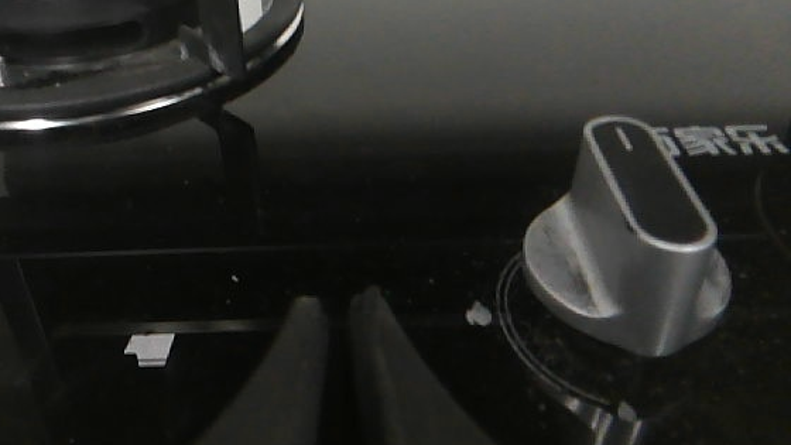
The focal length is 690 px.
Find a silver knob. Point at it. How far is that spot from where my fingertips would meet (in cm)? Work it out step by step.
Where the fingertips would meet: at (337, 347), depth ≈ 11.6 cm
Silver knob: at (623, 262), depth ≈ 13.8 cm
Ahead = object depth - fingertip depth = 13.8 - 11.6 = 2.2 cm
Right of the fingertips ≈ 5.6 cm
Down from the fingertips ≈ -1.1 cm
Straight-line distance = √(ahead² + right² + down²) = √(2.2² + 5.6² + (-1.1)²) = 6.1 cm
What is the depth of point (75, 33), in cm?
27.3
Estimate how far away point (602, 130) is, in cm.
16.2
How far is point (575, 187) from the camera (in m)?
0.159
